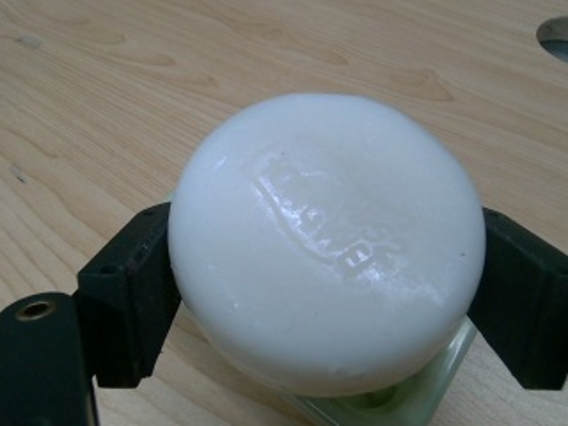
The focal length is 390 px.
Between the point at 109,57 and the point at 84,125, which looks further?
the point at 109,57

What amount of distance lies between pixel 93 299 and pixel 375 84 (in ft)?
0.682

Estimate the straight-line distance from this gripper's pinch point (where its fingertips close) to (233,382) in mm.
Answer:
75

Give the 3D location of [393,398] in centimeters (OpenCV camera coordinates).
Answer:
(3.6, 6.1, 12.7)

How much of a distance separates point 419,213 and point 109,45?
273 mm

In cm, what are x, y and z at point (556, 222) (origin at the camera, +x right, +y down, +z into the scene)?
(12.5, 0.4, 17.6)

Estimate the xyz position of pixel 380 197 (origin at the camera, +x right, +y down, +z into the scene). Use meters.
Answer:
(0.018, -0.003, 0.073)

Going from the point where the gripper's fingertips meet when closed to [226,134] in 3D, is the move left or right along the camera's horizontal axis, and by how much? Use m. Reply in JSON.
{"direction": "left", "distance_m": 0.021}

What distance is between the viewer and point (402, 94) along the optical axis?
225mm

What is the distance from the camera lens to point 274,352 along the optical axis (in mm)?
65

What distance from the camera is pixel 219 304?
68 millimetres

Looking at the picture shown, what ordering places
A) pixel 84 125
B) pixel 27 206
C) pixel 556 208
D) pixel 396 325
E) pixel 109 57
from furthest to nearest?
pixel 109 57
pixel 84 125
pixel 27 206
pixel 556 208
pixel 396 325

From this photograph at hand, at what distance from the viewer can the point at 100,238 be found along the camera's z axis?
18.7 cm

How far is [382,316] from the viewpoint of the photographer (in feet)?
0.212

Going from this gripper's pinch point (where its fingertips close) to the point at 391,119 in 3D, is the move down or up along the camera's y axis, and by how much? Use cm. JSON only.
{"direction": "up", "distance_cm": 2.6}

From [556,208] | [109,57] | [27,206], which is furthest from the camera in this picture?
[109,57]

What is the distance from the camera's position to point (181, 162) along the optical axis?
209 millimetres

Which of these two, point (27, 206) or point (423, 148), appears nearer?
point (423, 148)

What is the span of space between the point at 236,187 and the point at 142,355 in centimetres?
3.6

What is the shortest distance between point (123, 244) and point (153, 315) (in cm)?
1.5

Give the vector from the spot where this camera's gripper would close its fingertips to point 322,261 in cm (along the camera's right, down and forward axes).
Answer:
(-0.2, 0.2, -4.5)

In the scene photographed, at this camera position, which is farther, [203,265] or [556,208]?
[556,208]

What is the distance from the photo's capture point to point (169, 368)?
153 mm

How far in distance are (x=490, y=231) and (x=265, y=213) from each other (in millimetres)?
49

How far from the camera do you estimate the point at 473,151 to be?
0.200 meters

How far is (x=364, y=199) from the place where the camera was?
73 millimetres

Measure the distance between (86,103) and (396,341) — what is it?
243 mm
